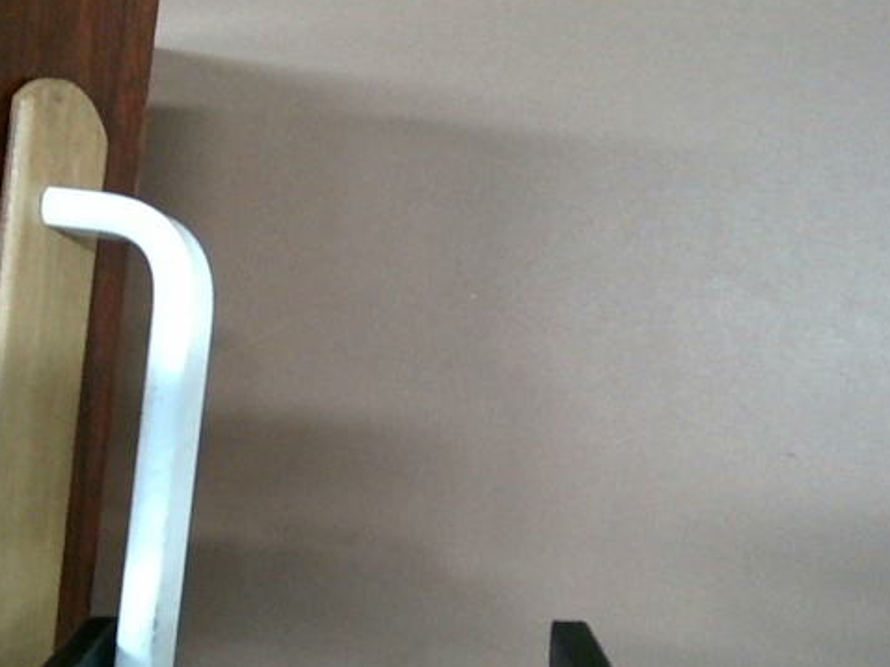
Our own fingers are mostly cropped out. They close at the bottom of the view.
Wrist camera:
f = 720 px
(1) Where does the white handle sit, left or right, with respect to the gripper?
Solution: Left.
